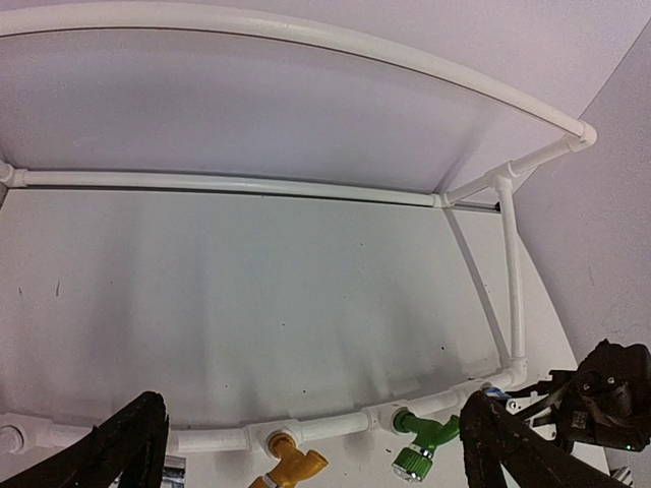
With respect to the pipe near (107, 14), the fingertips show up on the right side of the frame.
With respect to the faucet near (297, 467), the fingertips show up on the right side of the frame.
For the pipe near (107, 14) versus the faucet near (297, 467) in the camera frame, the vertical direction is up.
